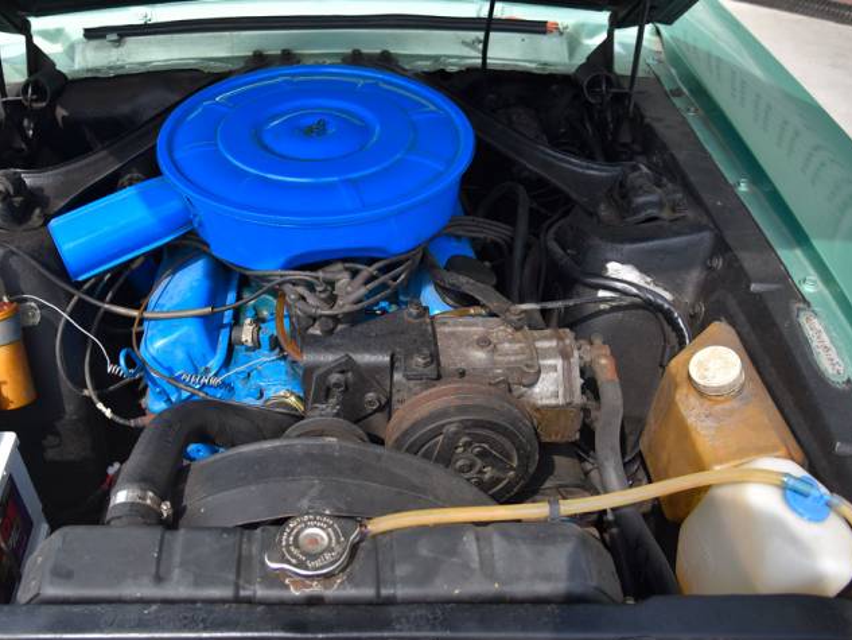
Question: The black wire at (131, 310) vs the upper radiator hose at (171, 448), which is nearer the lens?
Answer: upper radiator hose

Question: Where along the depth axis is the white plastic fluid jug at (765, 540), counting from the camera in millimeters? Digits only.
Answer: 888

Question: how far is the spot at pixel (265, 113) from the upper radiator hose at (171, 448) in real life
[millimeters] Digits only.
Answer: 421

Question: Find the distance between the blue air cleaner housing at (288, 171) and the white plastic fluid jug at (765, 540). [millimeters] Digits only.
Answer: 581

